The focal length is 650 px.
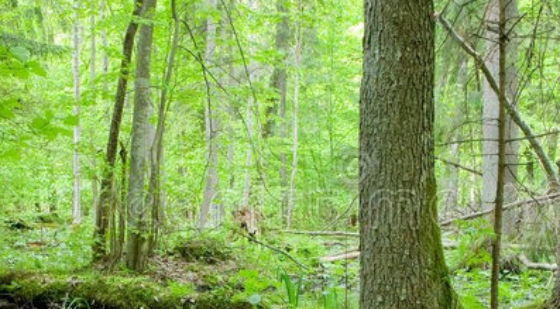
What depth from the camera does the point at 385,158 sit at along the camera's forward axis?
175 inches

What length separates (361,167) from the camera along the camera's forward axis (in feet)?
15.1

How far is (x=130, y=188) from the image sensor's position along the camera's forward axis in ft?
29.2

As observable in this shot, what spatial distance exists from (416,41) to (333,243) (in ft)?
31.9

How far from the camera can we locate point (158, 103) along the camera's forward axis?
982 centimetres

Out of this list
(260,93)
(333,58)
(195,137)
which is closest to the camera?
(260,93)

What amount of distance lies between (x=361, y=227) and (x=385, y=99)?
35.6 inches

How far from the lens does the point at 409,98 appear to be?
4.44 metres

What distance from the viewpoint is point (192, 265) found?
32.8 ft

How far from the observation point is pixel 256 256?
35.9 ft

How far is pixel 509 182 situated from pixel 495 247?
6922 mm

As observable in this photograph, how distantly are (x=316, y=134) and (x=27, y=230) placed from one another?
450 inches

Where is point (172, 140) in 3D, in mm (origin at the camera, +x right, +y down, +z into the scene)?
(-2137, -272, 13011)

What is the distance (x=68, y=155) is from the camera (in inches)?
621

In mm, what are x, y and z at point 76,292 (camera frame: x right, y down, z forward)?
(-2588, 1763, 8196)

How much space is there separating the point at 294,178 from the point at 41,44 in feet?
31.5

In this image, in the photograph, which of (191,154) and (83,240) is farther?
(191,154)

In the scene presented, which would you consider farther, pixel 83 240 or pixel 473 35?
pixel 83 240

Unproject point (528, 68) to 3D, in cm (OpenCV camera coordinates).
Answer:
(212, -73, 569)

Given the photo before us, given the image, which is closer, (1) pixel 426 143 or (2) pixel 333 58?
(1) pixel 426 143

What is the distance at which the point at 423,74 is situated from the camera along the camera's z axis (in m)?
4.49

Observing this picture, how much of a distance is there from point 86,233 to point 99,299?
2.90 meters

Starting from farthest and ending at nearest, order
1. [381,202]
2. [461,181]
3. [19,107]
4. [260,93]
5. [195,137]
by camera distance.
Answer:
[461,181] → [195,137] → [260,93] → [381,202] → [19,107]
